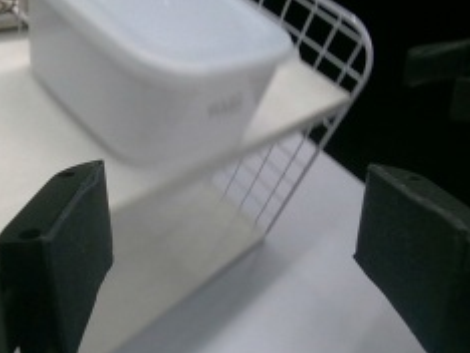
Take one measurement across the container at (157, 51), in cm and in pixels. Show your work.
Actual size ≈ 14.5 cm
Opposite edges: (31, 64), (278, 64)
Apparent size = 278 − 31 = 247 px
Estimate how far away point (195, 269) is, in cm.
42.7
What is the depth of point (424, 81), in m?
0.308
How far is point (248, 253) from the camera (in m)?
0.482
